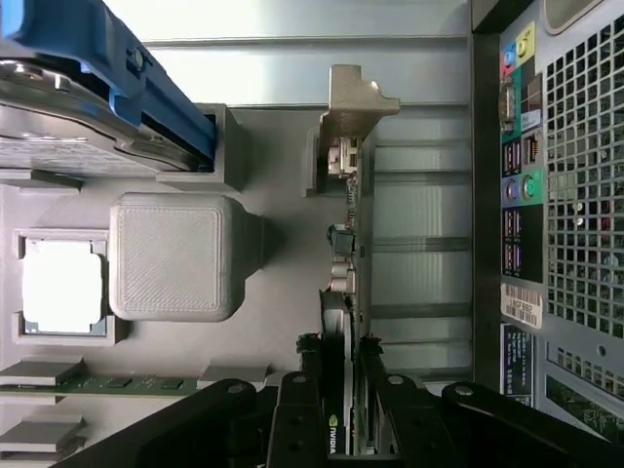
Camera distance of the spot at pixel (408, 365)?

Looks like 22.9 centimetres.

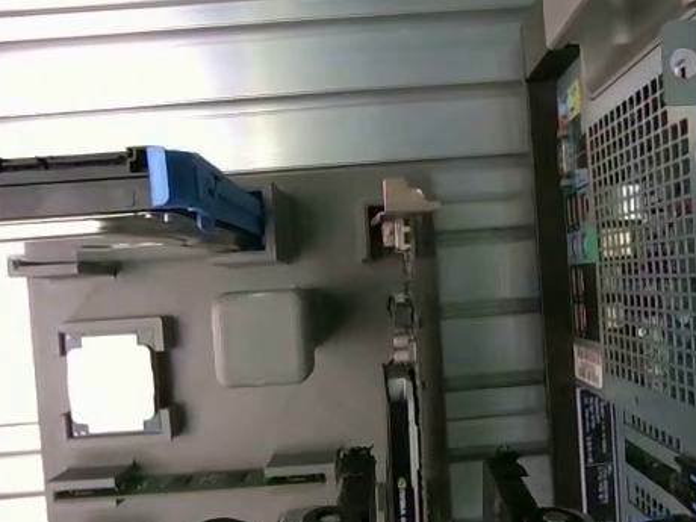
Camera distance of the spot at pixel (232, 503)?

Looks like 31.3 centimetres.

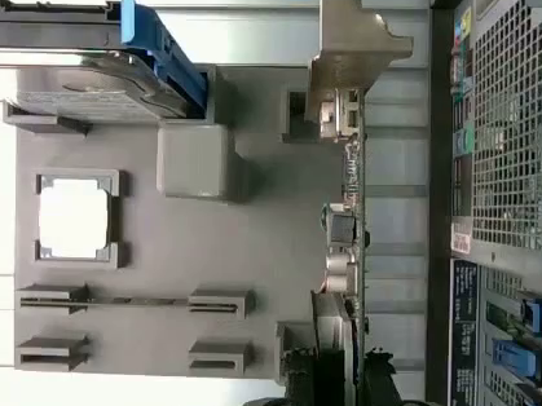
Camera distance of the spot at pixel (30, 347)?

Looks like 32.5 centimetres.

